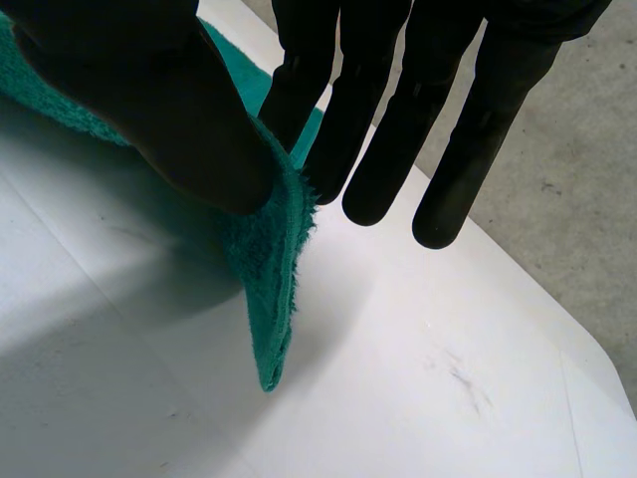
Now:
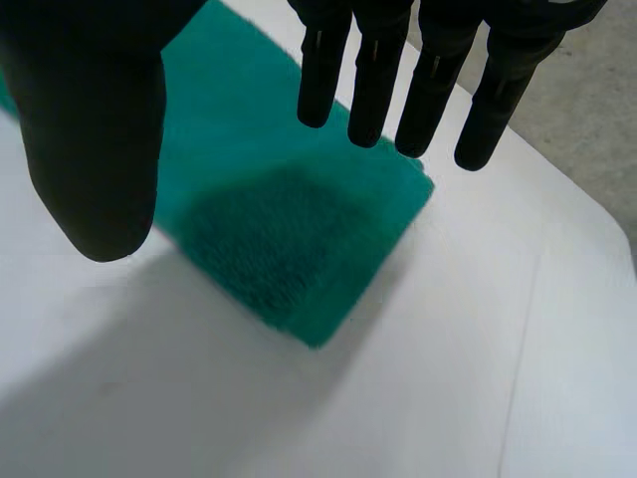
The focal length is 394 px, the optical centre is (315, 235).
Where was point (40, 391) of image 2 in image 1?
out of view
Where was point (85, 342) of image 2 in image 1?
out of view
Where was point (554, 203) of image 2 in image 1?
[559, 341]
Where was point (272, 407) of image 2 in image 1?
out of view
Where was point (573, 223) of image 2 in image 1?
[578, 363]
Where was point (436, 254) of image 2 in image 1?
[500, 447]
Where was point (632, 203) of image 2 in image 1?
[615, 331]
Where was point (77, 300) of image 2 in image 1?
out of view
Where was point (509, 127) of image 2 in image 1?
[502, 250]
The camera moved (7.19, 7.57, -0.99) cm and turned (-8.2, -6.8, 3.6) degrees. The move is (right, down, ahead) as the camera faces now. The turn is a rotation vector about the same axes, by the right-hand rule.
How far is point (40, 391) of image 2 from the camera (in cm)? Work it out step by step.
Same point in image 1: out of view, so can't triangulate
Depth by eye: about 10.9 cm
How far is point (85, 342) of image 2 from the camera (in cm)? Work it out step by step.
Same point in image 1: out of view, so can't triangulate
Depth by eye: about 12.3 cm
